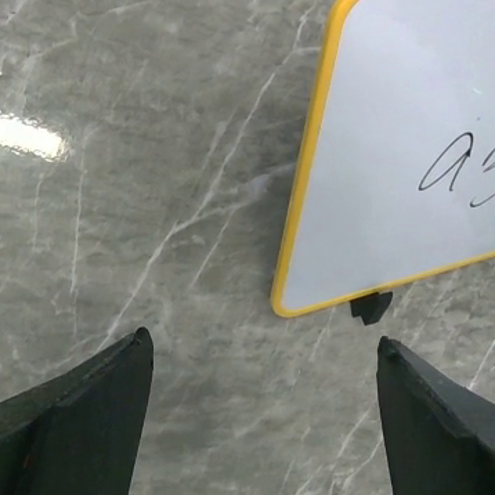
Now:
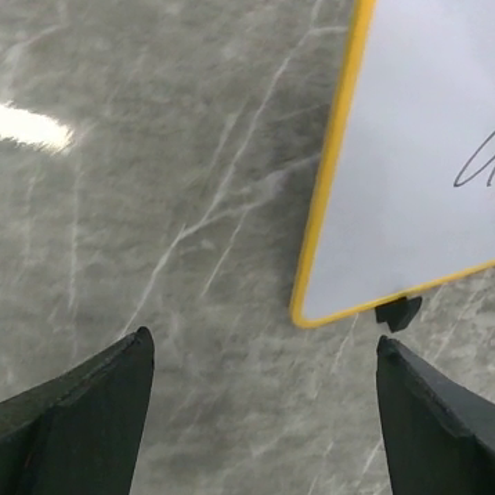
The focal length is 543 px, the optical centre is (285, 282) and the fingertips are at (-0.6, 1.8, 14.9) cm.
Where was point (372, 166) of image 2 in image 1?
[344, 168]
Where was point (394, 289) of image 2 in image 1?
[368, 285]
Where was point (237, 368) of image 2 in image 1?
[222, 354]
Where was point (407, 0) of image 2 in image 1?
[370, 26]
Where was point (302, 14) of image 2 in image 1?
[287, 35]
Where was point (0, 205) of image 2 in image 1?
[12, 197]
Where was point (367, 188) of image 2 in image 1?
[339, 188]
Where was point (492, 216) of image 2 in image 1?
[456, 219]
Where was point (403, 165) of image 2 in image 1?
[371, 168]
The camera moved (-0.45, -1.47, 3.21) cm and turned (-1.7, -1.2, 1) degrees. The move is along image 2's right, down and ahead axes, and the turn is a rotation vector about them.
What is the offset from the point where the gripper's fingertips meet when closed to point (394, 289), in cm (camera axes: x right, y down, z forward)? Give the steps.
Same point in image 1: (368, 285)
Lens distortion: small
With the camera's turn undone = (368, 285) rotated by (1.7, 1.2, -1) degrees = (380, 267)
Parallax in y = 267 - 289 = -22 px
Pixels from centre = 267 - 282 = -15 px
Depth = (focal length * move down - pixels from centre * move ahead) / parallax = (543 * (-1.47) - (-15) * 3.21) / (-22) = (-798.21 - (-48.15)) / (-22) = -750.06 / (-22) = 34.1 cm
Right of the camera = (x - centre x) * depth / focal length = (394 - 285) * 34.1 / 543 = 6.8 cm
Down from the camera = (y - centre y) * depth / focal length = (289 - 282) * 34.1 / 543 = 0.4 cm
Offset = (right, down, depth) - fingertips = (6.8, 0.4, 34.1) - (-0.6, 1.8, 14.9) = (7.4, -1.4, 19.2) cm
Is that point where the fingertips would close? no
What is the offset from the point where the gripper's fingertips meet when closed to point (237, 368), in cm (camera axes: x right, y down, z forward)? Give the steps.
Same point in image 1: (222, 354)
Lens distortion: small
With the camera's turn undone = (222, 354) rotated by (1.7, 1.2, -1) degrees = (235, 339)
Parallax in y = 339 - 368 = -29 px
Pixels from centre = 339 - 282 = 57 px
Depth = (focal length * move down - pixels from centre * move ahead) / parallax = (543 * (-1.47) - 57 * 3.21) / (-29) = (-798.21 - 182.97) / (-29) = -981.18 / (-29) = 33.8 cm
Right of the camera = (x - centre x) * depth / focal length = (237 - 285) * 33.8 / 543 = -3.0 cm
Down from the camera = (y - centre y) * depth / focal length = (368 - 282) * 33.8 / 543 = 5.4 cm
Offset = (right, down, depth) - fingertips = (-3.0, 5.4, 33.8) - (-0.6, 1.8, 14.9) = (-2.4, 3.6, 18.9) cm
Is that point where the fingertips would close? no
